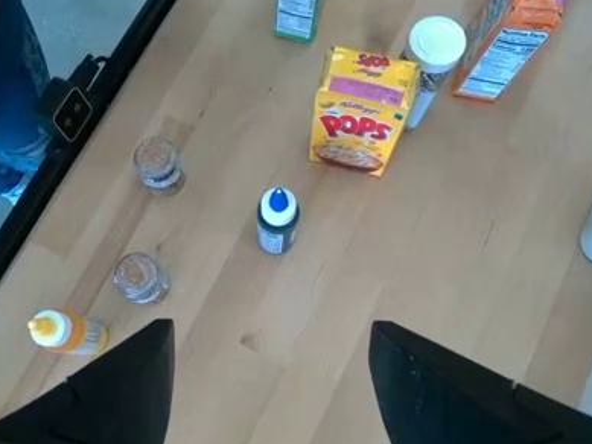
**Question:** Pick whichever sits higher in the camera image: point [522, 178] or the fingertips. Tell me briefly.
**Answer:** Point [522, 178] is higher in the camera image.

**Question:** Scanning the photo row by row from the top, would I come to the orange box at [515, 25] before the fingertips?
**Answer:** Yes.

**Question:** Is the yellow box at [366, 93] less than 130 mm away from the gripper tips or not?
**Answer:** no

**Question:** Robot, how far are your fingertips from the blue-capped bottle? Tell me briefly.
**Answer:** The gap is 273 mm.

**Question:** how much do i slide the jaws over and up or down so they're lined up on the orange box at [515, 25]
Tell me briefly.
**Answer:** Move the gripper 213 mm to the right and 93 mm up.

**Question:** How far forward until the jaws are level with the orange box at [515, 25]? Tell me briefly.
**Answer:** Approx. 331 mm.

